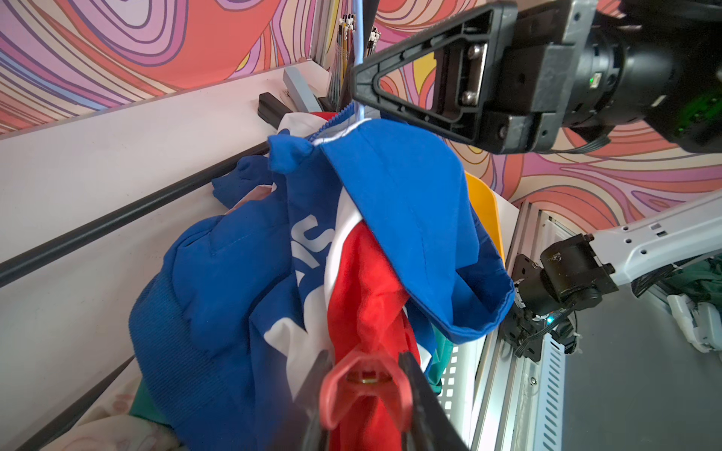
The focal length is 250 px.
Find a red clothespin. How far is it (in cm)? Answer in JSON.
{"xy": [367, 374], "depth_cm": 8.3}
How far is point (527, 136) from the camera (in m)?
0.14
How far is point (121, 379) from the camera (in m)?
0.17
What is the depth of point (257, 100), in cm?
57.2
